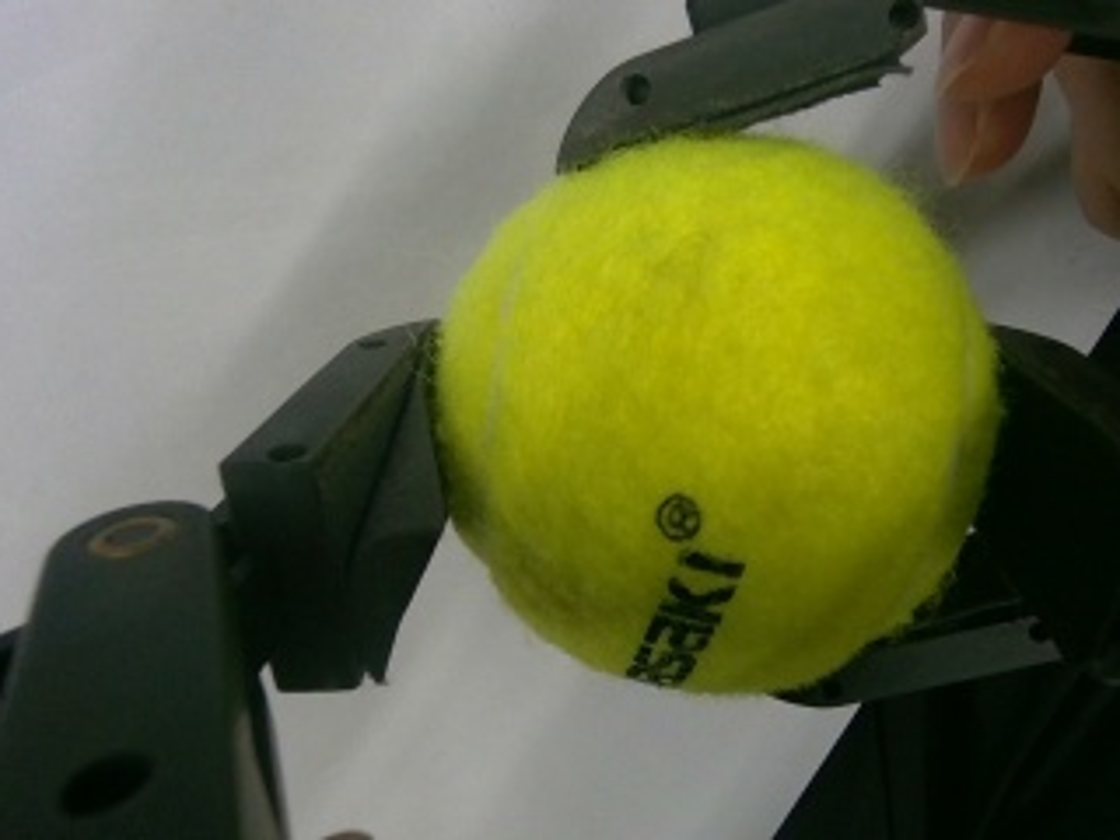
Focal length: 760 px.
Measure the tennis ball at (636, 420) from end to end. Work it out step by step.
True size: about 6.7 cm
Edge pixels: (437, 431), (996, 401)
Apparent size = sqrt((996 - 437)^2 + (431 - 401)^2) = 560 px
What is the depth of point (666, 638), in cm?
8.7
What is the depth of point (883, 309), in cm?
7.9
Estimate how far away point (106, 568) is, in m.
0.07
